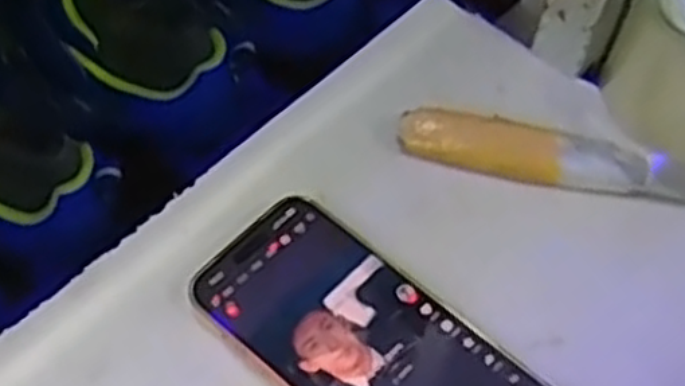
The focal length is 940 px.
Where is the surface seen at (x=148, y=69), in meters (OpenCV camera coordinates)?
(-0.110, -0.069, 0.527)

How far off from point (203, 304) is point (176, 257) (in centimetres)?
3.8

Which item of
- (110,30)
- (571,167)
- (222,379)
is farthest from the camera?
(110,30)

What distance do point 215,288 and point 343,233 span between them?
2.61 inches

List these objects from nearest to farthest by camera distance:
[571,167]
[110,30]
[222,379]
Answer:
[222,379] → [571,167] → [110,30]

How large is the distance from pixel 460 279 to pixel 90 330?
171mm

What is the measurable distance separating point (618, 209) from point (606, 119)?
2.77 inches

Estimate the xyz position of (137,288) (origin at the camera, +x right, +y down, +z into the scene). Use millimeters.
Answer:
(-96, 45, 434)

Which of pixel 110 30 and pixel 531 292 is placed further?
pixel 110 30

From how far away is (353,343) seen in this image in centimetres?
41.3

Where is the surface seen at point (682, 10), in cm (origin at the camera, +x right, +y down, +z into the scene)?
(15.9, -8.5, 46.2)

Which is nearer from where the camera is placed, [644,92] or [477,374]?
[477,374]

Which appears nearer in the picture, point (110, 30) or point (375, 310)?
point (375, 310)

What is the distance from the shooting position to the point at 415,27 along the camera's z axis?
54.7 cm

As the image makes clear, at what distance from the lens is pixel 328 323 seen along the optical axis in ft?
1.370

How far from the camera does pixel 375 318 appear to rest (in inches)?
16.59

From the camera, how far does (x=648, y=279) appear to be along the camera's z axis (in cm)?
45.2

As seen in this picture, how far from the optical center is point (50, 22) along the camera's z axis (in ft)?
1.677

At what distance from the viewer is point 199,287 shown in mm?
424

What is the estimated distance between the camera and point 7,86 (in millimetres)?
544

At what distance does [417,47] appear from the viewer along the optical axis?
53.6 cm

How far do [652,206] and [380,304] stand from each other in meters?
0.147

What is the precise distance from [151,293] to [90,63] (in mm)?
156
